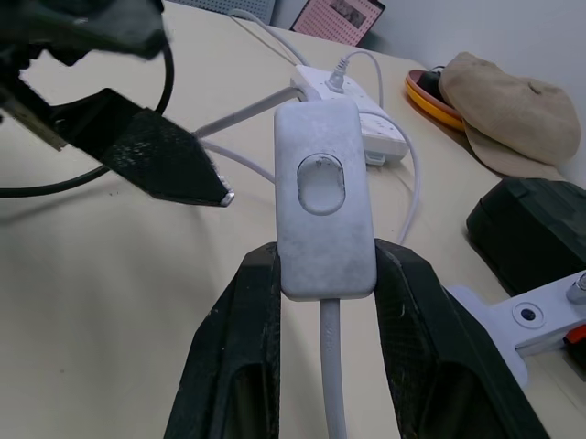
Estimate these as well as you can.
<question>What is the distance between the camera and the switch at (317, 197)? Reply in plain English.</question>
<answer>The range from the camera to the switch at (317, 197) is 9.3 cm.</answer>
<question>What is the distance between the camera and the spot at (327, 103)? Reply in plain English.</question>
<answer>The range from the camera to the spot at (327, 103) is 10.0 cm.</answer>
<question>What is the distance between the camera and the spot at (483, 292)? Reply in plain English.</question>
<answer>The range from the camera to the spot at (483, 292) is 29.9 cm.</answer>
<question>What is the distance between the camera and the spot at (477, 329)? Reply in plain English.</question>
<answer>The range from the camera to the spot at (477, 329) is 6.4 cm.</answer>
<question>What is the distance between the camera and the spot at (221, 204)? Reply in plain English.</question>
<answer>The range from the camera to the spot at (221, 204) is 12.6 cm.</answer>
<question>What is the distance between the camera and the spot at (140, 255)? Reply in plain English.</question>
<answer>The range from the camera to the spot at (140, 255) is 20.9 cm.</answer>
